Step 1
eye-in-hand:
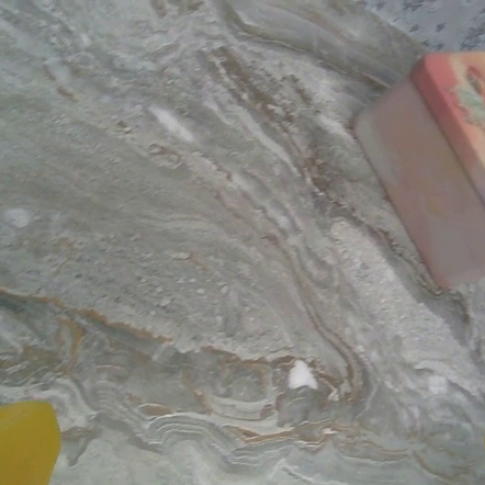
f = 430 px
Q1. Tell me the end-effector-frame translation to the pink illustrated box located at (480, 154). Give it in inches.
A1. 6 inches right / 0 inches up / 10 inches forward.

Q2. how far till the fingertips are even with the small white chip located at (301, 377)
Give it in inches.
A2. 6 inches.

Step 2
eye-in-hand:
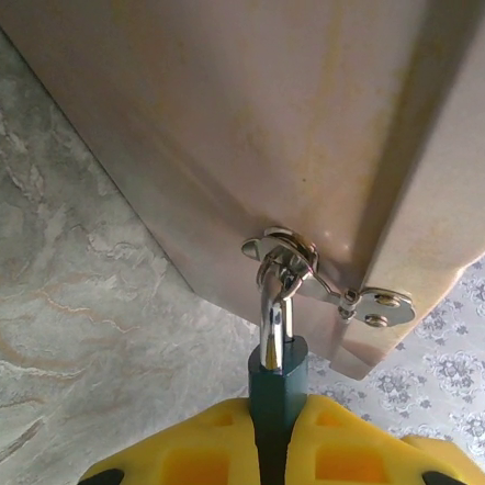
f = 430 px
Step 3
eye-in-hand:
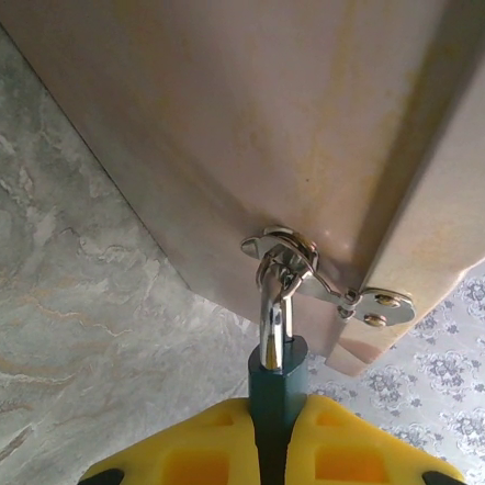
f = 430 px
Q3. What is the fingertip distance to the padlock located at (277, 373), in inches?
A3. 1 inch.

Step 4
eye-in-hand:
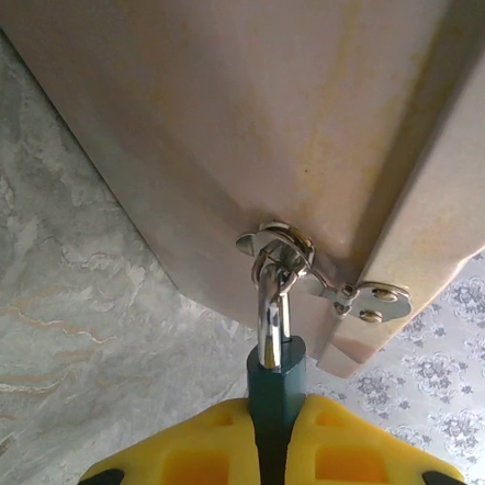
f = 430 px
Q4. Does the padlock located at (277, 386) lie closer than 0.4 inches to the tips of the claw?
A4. No.

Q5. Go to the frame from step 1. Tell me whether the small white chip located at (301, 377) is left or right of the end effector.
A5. Right.

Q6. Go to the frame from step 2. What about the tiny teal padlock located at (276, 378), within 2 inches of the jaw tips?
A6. Yes.

